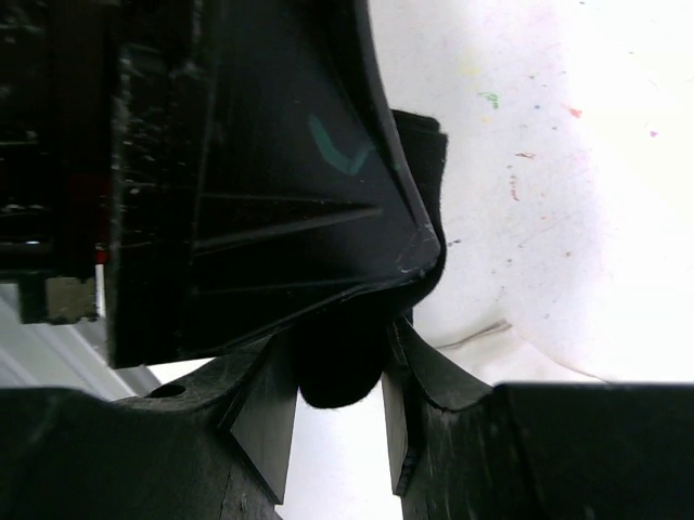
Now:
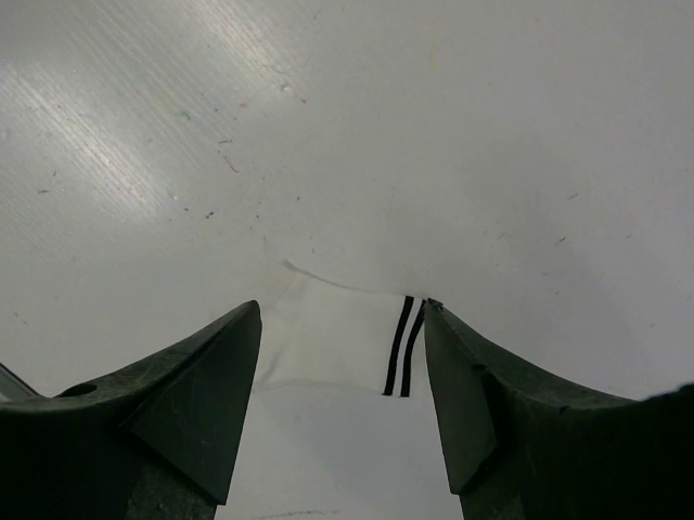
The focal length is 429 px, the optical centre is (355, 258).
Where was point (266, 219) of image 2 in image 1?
[517, 267]
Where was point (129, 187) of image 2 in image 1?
hidden
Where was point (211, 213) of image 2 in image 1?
[457, 242]
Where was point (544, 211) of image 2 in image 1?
out of view
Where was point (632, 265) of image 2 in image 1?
out of view
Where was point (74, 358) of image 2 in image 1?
hidden
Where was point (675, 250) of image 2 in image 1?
out of view
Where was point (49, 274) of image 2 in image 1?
hidden
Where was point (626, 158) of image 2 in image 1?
out of view
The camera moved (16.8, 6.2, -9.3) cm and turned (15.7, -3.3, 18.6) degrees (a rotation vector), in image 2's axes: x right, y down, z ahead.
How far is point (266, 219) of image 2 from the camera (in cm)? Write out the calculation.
In image 1: (517, 267)
Lens distortion: small
Without the rotation = (517, 267) rotated by (-15.7, 3.3, -18.6) degrees = (564, 327)
Parallax in x = 564 - 266 = 298 px
Pixels from centre = 564 - 355 = 209 px
Depth = (focal length * move right - pixels from centre * move ahead) / parallax = (429 * 16.8 - 209 * (-9.3)) / 298 = (7207.2 - (-1943.7)) / 298 = 9150.9 / 298 = 30.7 cm
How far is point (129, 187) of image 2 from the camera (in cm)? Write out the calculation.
In image 1: hidden, so can't triangulate
Depth by eye ≈ 29.0 cm
